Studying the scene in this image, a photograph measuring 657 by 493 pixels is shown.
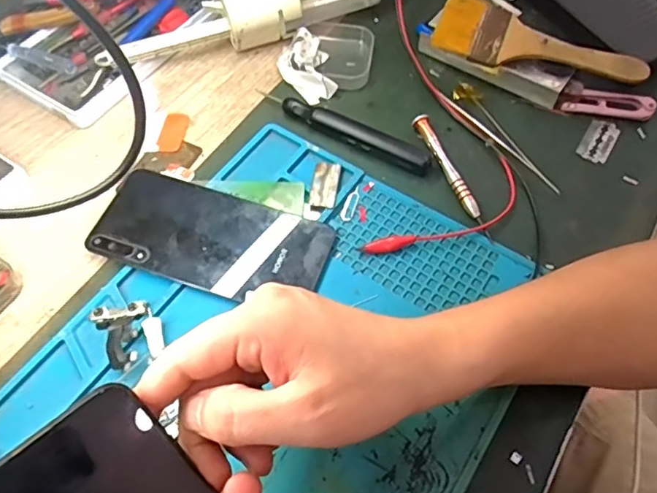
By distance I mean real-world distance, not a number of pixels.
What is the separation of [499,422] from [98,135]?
358 mm

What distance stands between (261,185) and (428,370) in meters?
0.207

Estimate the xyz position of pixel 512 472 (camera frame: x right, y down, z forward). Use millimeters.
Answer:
(102, 124, 299)

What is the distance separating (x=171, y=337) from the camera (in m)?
0.342

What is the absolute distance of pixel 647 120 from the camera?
1.370 ft

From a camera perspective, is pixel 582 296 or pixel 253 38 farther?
pixel 253 38

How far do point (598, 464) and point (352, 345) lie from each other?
417 mm

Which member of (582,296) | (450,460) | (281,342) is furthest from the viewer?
(450,460)

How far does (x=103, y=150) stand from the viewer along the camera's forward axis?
1.411 feet

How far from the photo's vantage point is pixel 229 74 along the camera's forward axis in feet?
1.539

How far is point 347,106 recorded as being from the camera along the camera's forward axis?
0.444 metres

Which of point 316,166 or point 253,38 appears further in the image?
point 253,38

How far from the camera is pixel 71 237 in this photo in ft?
1.258

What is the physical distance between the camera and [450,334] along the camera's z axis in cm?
25.3

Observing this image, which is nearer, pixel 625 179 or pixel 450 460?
pixel 450 460

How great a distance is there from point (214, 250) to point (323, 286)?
77mm

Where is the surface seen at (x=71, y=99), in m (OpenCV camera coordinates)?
(-0.205, -0.117, 0.449)

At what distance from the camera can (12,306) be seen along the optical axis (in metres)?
0.366

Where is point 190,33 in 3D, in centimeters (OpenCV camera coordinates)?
(-11.7, -18.0, 47.2)

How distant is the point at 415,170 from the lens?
0.401 metres

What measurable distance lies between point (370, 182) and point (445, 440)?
0.180 meters

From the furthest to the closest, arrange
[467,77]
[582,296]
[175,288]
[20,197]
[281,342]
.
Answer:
[467,77] → [20,197] → [175,288] → [582,296] → [281,342]

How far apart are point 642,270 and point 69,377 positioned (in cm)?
32.9
